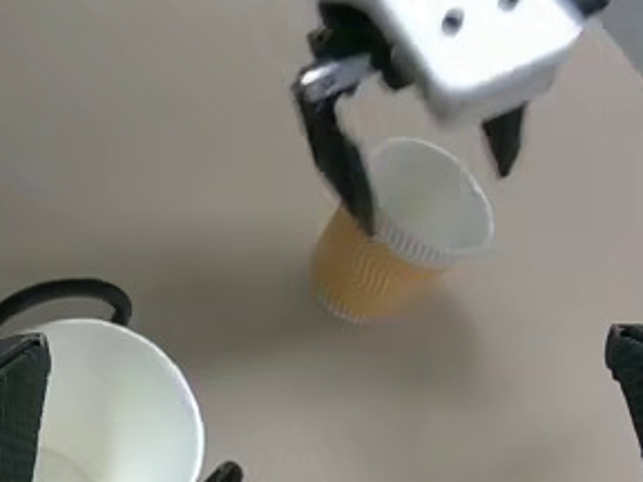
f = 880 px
- is the point at (74, 313) nearer to camera compared to the point at (369, 351)
- Yes.
- Quick one: depth of the point at (327, 413)? Roughly is fine.
- 430 millimeters.
- For this image, determine the depth of the point at (271, 251). Roughly is fine.
- 473 millimeters.
- The point at (423, 193) is less than 200 millimeters from camera, true?
- No.
- Q: distance between the point at (74, 313) and the point at (347, 271)? Roughly is fine.
- 140 millimeters.
- How far is the point at (271, 251) located from the point at (400, 188)? Roughly is fine.
- 77 millimeters.
- Where along the depth axis is the point at (400, 188), counting from the camera? Roughly is fine.
- 450 millimeters.
- How far are the point at (327, 413) and the point at (423, 193) from each other? Roughly is fine.
- 120 millimeters.
